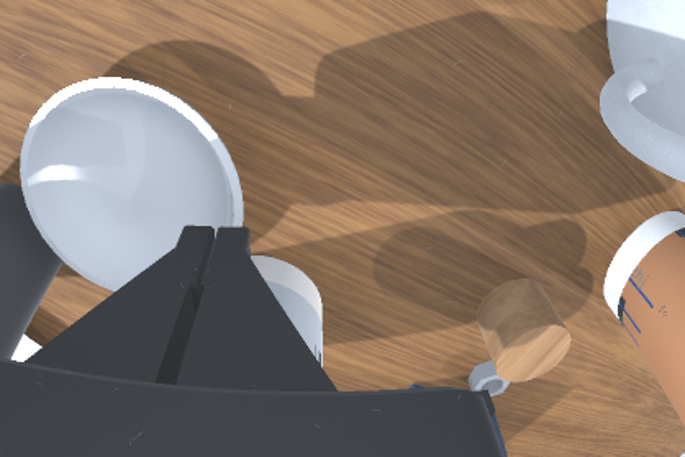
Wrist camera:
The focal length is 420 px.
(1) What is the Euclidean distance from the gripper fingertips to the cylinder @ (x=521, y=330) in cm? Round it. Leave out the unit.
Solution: 12
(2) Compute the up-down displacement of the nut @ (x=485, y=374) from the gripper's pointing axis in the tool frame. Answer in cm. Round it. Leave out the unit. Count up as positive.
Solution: -9
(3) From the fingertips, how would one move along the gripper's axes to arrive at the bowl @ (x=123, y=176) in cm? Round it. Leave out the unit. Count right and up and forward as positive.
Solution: -4, 1, 3
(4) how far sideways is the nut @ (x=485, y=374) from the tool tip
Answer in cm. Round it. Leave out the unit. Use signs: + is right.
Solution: 12
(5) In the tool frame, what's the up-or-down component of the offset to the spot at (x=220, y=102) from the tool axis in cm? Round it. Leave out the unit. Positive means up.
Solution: 4
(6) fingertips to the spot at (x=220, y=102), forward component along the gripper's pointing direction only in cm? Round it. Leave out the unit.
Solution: 3
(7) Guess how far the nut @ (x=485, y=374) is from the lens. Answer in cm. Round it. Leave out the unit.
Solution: 19
